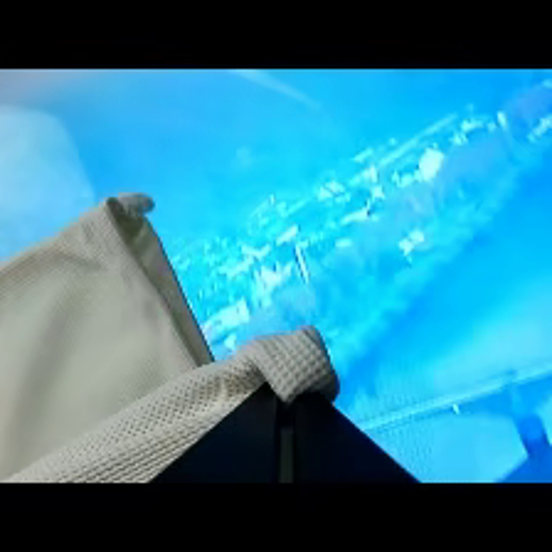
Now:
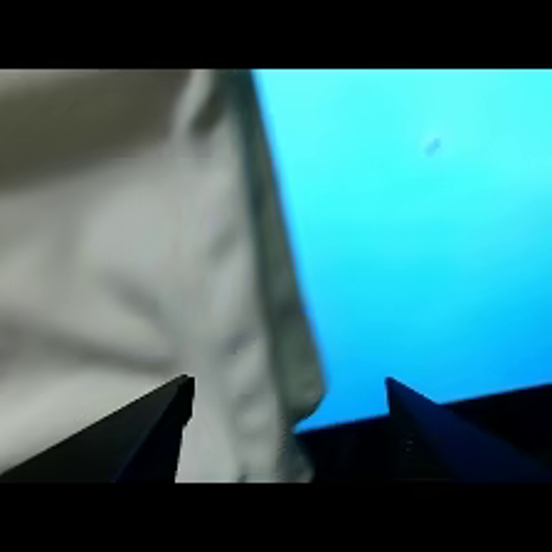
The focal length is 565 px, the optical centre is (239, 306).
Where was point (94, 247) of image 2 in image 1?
out of view
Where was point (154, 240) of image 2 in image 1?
out of view
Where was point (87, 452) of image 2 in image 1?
on the gripper
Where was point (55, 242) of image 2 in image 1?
out of view
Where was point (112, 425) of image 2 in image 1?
on the gripper
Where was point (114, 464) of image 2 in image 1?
on the gripper
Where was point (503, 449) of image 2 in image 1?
on the gripper
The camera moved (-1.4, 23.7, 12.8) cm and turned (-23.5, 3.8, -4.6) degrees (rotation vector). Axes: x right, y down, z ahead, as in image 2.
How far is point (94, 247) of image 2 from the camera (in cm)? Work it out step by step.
Same point in image 1: out of view, so can't triangulate
Depth by eye: about 25.6 cm
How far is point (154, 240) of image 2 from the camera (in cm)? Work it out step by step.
Same point in image 1: out of view, so can't triangulate
Depth by eye: about 25.2 cm
